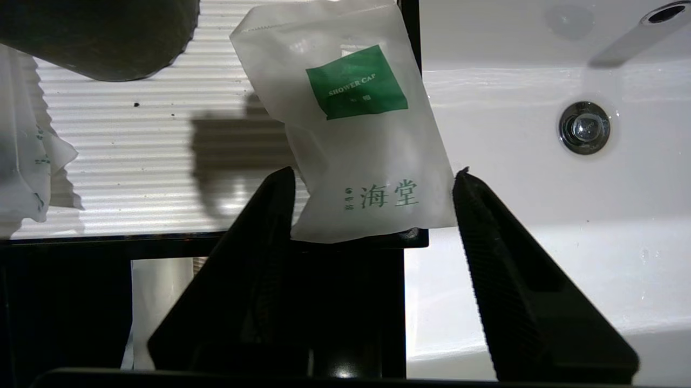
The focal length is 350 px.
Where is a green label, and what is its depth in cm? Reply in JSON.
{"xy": [356, 88], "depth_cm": 12.4}
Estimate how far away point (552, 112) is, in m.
0.369
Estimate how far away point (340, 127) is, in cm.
12.6
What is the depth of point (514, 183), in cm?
36.3
